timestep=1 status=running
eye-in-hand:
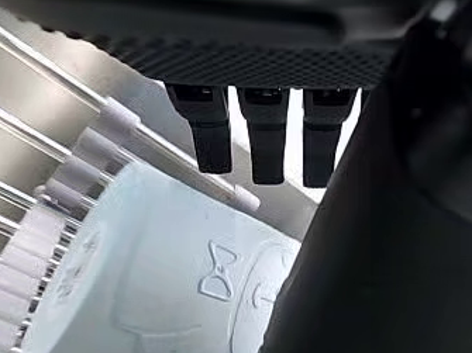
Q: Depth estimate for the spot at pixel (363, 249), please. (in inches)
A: 2.0 in.
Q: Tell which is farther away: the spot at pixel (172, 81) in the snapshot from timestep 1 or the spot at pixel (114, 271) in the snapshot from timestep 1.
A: The spot at pixel (114, 271) in the snapshot from timestep 1.
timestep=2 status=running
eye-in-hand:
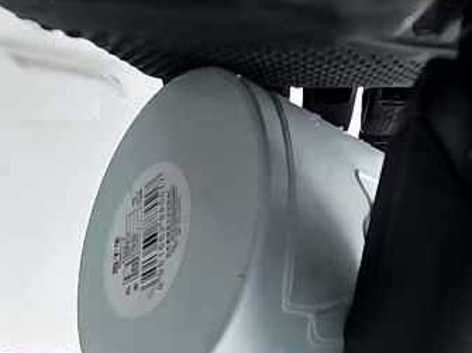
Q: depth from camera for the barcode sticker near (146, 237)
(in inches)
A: 3.4 in.
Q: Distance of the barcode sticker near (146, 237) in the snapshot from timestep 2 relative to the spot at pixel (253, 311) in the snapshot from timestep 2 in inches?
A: 1.3 in.
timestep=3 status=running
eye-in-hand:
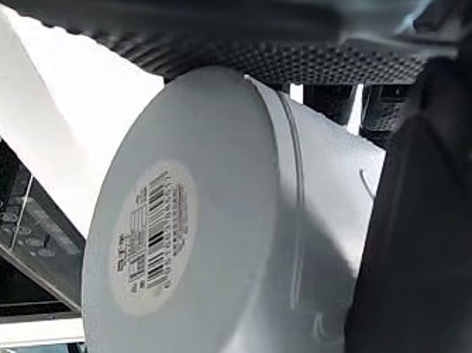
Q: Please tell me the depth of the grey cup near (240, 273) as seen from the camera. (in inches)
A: 2.6 in.
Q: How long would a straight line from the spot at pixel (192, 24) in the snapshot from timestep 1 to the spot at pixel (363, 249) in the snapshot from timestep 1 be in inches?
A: 1.4 in.
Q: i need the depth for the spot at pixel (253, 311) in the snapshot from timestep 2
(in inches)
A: 2.5 in.
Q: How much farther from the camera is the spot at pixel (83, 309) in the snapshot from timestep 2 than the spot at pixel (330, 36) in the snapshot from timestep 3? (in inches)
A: 1.6 in.
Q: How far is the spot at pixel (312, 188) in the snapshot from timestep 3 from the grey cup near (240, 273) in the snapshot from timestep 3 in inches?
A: 0.7 in.
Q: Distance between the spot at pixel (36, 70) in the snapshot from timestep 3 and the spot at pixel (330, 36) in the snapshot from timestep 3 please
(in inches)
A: 8.1 in.
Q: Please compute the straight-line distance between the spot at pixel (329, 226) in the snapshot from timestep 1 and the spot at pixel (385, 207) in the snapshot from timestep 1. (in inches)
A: 0.4 in.
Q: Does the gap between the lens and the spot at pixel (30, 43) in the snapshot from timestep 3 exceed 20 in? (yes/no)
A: No.
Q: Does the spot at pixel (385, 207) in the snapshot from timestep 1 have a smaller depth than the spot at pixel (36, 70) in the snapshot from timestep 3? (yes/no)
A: Yes.
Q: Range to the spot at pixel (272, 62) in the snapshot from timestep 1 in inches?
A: 2.9 in.
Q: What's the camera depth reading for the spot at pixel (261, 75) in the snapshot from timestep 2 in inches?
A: 3.6 in.
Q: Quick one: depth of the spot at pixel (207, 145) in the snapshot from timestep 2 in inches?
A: 3.2 in.
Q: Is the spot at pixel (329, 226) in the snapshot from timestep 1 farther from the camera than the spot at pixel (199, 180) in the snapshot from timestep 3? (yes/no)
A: No.
